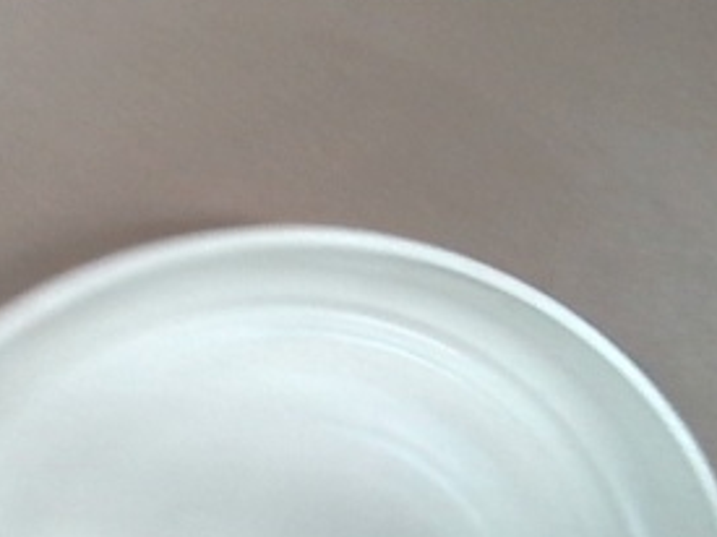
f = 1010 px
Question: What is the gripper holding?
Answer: No gripper is visible in the photo, so nothing can be seen being held.

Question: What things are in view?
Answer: A pale round dish, partly in view.

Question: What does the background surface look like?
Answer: It is a plain, brownish-grey surface.

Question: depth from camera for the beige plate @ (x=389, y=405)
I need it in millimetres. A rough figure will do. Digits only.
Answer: 215

